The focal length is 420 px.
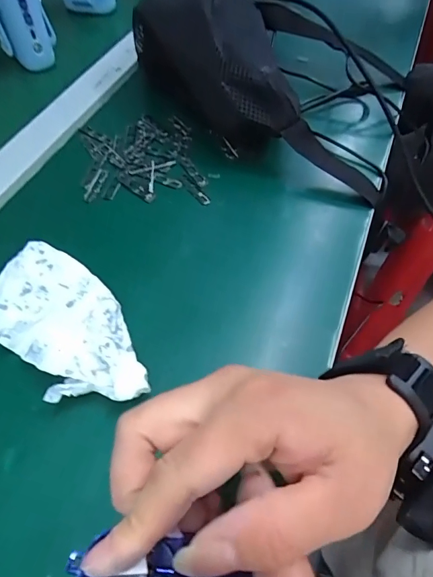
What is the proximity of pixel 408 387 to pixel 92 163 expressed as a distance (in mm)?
337

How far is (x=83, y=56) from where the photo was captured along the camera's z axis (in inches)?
24.69

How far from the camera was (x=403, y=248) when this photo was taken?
32.13 inches

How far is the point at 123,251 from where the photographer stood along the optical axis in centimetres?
36.6

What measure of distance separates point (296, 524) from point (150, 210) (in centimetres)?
29.6

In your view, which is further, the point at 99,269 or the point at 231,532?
the point at 99,269

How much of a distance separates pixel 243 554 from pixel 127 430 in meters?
0.062

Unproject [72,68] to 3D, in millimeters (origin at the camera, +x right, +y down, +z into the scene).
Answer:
(-197, -299, 619)

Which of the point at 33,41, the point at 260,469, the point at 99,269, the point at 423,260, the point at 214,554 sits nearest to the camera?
the point at 214,554

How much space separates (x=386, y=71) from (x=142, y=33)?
0.273m

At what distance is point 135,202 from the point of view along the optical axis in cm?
37.6

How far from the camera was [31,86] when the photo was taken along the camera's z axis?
1.753ft

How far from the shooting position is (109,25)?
2.035 ft

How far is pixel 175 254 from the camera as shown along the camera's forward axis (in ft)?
1.191

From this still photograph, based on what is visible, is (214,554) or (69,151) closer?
(214,554)

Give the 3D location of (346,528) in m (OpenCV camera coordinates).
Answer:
(0.044, 0.082, 0.132)

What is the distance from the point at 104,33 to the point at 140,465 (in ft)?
2.096

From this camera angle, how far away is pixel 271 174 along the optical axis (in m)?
0.390

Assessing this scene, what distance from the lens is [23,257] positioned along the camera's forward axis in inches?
12.40

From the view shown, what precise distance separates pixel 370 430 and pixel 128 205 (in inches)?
11.33

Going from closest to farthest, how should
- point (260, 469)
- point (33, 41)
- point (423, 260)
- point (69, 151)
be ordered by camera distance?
point (260, 469)
point (69, 151)
point (33, 41)
point (423, 260)

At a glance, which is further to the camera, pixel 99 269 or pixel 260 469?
pixel 99 269

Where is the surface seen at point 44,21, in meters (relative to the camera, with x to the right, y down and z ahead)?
(-0.186, -0.288, 0.495)
